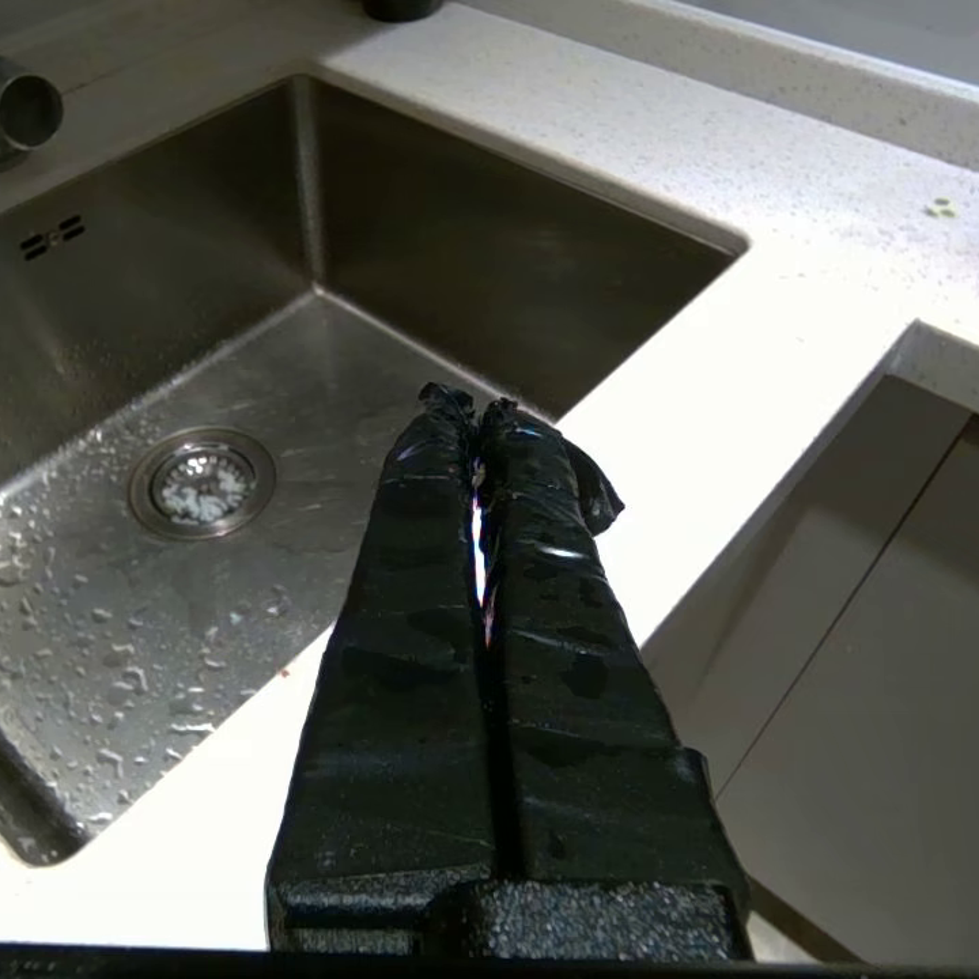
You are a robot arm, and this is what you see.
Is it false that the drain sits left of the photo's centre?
no
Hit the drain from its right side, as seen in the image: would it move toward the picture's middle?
no
